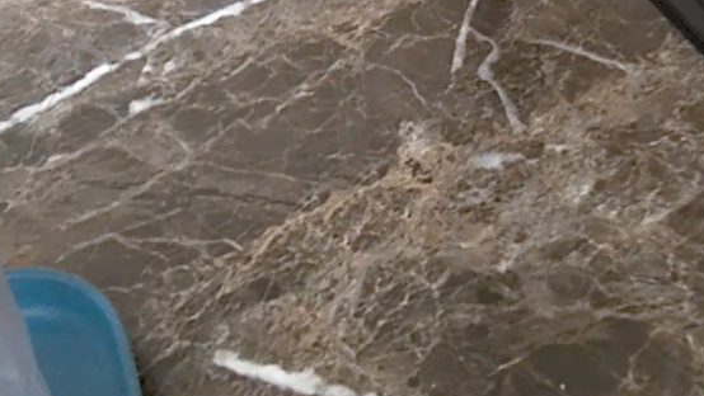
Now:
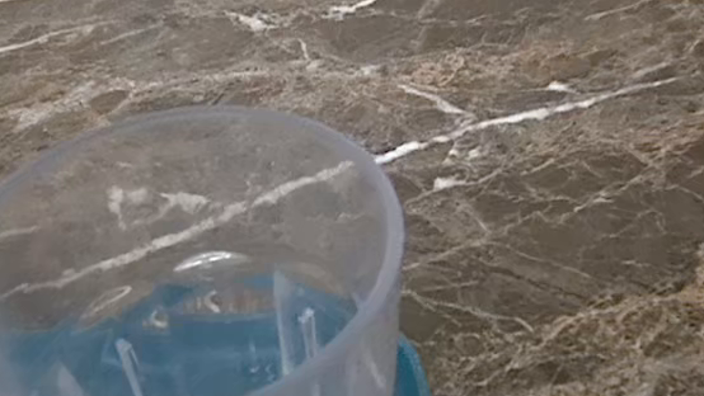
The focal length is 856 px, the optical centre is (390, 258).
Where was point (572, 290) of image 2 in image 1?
[279, 197]
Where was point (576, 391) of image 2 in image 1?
[288, 303]
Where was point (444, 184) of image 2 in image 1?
[140, 107]
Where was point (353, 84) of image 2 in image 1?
[32, 8]
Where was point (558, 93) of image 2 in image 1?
out of view
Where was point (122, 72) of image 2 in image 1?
out of view
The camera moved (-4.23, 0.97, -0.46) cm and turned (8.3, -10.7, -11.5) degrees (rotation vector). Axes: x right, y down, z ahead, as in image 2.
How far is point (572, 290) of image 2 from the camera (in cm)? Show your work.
Match in image 1: (279, 197)
Lens distortion: small
Without the rotation = (279, 197) rotated by (-8.3, 10.7, 11.5) degrees = (441, 316)
Shift in x = 441 − 572 = -131 px
Pixels from centre = 441 − 390 = 51 px
Depth = (focal length × move right − pixels from centre × move ahead) ÷ shift = (856 × (-4.23) − 51 × (-0.46)) ÷ (-131) = (-3620.88 − (-23.46)) ÷ (-131) = -3597.42 ÷ (-131) = 27.5 cm
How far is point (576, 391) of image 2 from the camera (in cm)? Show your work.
Match in image 1: (288, 303)
Lens distortion: small, but non-square pixels can throw off triangulation
Depth ≈ 24.2 cm
